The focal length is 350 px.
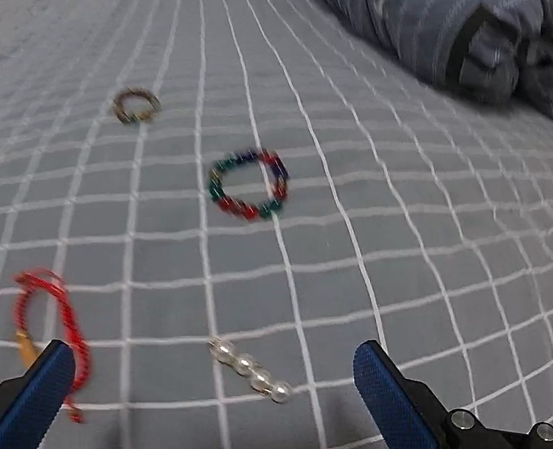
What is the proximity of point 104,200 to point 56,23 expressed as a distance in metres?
0.625

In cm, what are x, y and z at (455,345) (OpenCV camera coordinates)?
(11.3, 7.0, 18.4)

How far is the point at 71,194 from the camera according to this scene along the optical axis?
228 millimetres

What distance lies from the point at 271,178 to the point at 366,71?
10.87 inches

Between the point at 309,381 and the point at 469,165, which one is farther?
the point at 469,165

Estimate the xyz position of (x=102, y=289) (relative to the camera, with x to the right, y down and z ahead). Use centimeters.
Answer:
(-10.3, 3.8, 18.6)

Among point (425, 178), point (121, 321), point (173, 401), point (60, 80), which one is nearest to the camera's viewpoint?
point (173, 401)

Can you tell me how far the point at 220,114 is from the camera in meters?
0.314

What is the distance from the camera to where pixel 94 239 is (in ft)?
0.681

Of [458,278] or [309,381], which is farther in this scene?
[458,278]

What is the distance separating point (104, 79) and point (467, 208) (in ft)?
1.371

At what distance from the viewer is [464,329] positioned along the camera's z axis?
191 mm

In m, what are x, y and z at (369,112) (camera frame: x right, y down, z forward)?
(0.096, -0.112, 0.331)

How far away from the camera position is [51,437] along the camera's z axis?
0.123 m

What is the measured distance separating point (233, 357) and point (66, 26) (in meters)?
0.718

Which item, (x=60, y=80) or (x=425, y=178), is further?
(x=60, y=80)

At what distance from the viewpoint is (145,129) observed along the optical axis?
289 mm

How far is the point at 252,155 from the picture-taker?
0.271 meters

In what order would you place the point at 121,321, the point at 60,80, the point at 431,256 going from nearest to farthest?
the point at 121,321 → the point at 431,256 → the point at 60,80

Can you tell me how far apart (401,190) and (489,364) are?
5.70 inches

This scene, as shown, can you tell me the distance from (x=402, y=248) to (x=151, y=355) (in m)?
0.173

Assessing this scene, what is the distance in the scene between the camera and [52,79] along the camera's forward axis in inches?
14.59

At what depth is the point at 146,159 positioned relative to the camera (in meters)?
0.261
